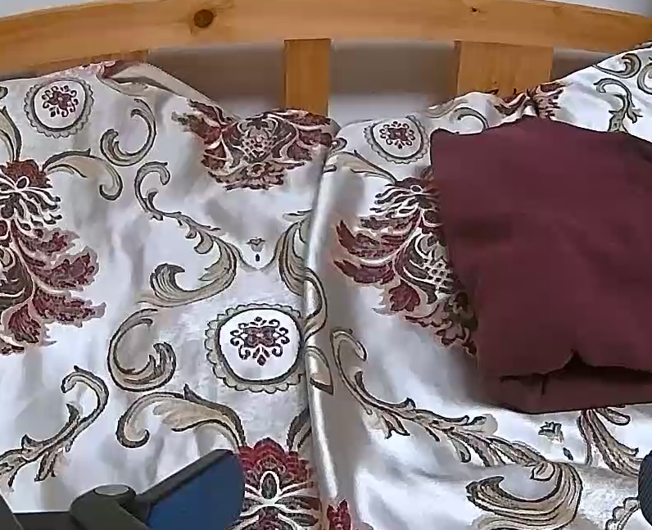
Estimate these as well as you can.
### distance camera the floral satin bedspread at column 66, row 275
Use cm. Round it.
40 centimetres.

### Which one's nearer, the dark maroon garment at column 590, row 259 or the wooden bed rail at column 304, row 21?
The dark maroon garment.

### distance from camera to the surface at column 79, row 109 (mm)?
505 millimetres.

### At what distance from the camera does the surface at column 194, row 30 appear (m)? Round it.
0.58 metres.

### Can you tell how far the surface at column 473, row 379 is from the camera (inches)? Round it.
14 inches.

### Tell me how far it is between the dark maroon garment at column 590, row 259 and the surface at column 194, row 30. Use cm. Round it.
44 centimetres.

